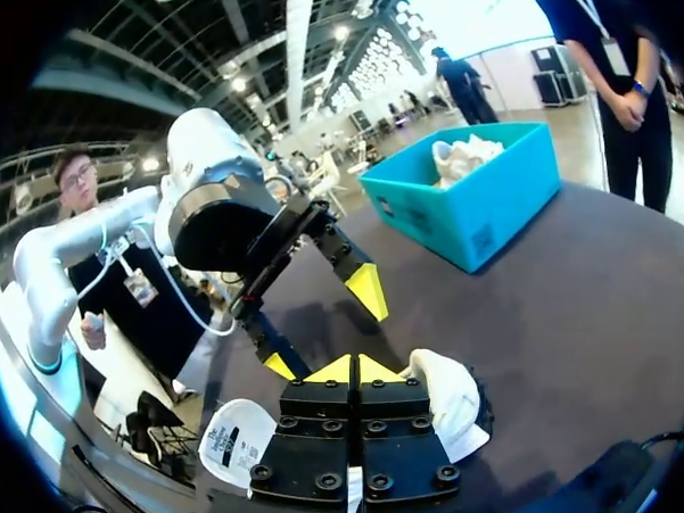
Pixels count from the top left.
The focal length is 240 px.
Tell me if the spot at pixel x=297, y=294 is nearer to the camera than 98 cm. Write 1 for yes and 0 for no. 1
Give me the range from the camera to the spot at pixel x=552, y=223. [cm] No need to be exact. 28 cm
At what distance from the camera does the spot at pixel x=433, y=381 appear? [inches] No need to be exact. 5 in
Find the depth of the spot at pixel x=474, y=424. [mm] 143 mm
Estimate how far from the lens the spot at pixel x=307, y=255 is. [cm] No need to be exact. 78 cm
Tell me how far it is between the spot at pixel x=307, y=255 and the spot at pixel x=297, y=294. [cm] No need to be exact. 20 cm
